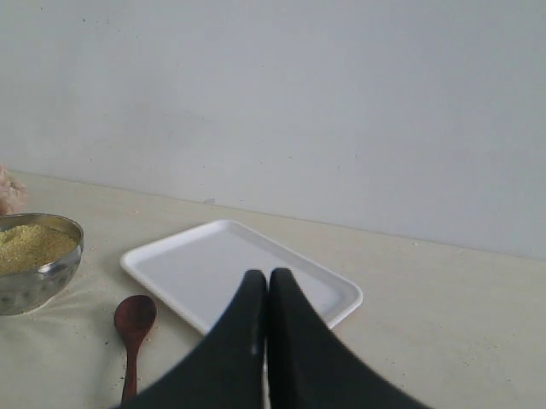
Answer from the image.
> To move the metal bowl at x=26, y=290 toward the middle of the image, do I slide it left or right?
right
> Would cropping away the right half of this picture keep the part of the metal bowl at x=26, y=290 in view?
yes
